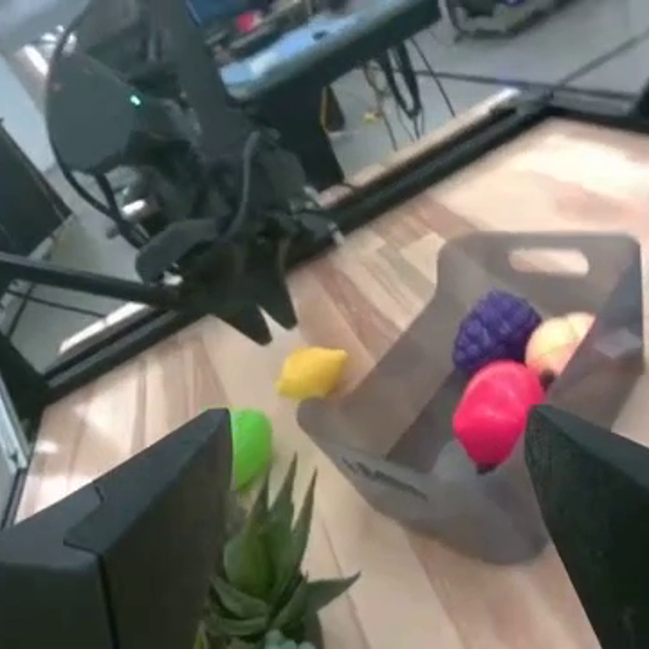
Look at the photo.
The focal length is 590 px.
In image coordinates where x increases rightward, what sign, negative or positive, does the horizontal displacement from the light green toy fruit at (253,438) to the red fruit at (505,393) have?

positive

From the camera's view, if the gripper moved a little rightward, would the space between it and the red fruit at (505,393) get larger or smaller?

smaller

